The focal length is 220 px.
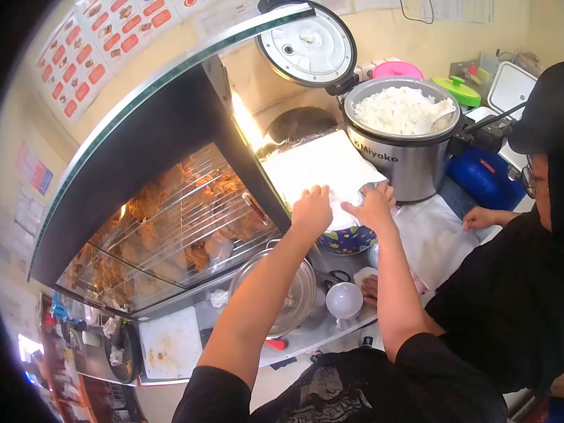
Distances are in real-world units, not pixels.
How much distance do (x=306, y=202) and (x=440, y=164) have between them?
479 mm

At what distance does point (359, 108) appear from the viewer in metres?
0.627

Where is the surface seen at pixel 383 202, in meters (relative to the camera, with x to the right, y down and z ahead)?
(0.219, -0.020, 0.435)

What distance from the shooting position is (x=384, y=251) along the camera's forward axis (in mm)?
381

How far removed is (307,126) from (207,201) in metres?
0.477

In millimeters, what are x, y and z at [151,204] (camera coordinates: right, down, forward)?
(-298, -16, 427)

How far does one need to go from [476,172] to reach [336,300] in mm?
619

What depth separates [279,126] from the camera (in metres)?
0.798

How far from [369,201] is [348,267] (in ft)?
0.940

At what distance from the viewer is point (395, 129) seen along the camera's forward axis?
61.0 cm

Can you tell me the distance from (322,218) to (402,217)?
0.402 m

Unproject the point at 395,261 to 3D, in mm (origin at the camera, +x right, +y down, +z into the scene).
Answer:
(209, 95, 359)

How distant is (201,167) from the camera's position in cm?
49.5

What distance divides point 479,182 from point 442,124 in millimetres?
248

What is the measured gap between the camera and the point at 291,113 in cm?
79.0

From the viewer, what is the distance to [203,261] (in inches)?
24.11

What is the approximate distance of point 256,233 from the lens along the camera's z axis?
2.113 feet

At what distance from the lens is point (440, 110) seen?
1.568ft
